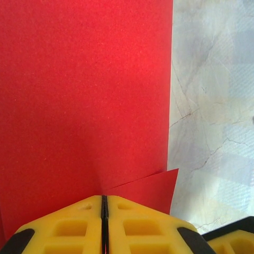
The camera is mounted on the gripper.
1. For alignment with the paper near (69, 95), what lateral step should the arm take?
left 0.5 inches
